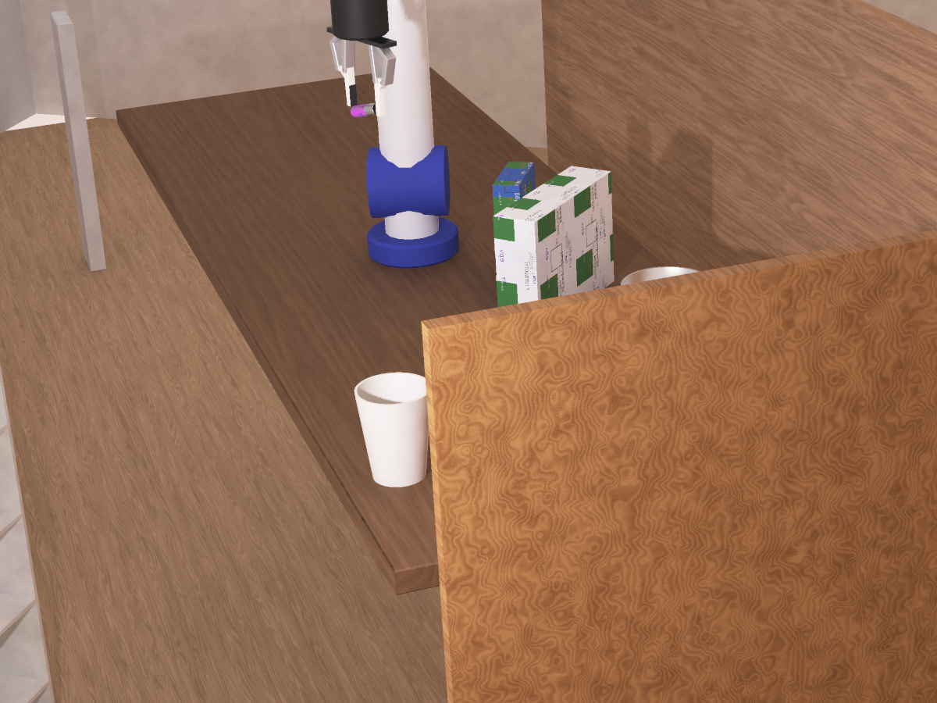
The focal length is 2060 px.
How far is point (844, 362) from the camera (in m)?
1.96
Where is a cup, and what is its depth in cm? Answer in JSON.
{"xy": [394, 426], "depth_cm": 229.4}
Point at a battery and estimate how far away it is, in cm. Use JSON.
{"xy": [363, 110], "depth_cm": 247.1}
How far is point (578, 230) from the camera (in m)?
2.75
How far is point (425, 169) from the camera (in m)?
2.92
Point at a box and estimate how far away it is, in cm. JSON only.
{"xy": [556, 239], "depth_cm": 269.4}
